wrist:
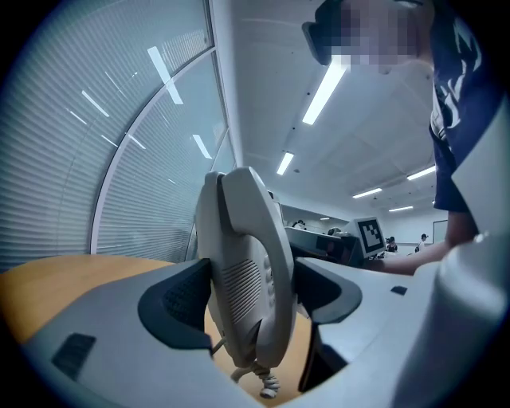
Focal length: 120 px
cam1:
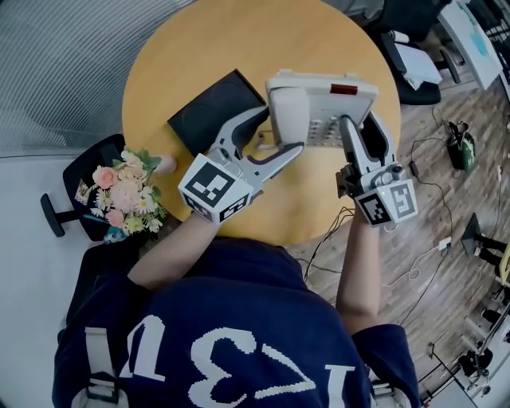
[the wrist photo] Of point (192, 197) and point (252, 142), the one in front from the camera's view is point (192, 197).
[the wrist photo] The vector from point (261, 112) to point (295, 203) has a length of 11.9ft.
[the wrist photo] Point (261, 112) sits 8.3ft from the camera.
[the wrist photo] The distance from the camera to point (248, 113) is 8.5ft.
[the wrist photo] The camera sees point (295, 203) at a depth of 16.1ft.
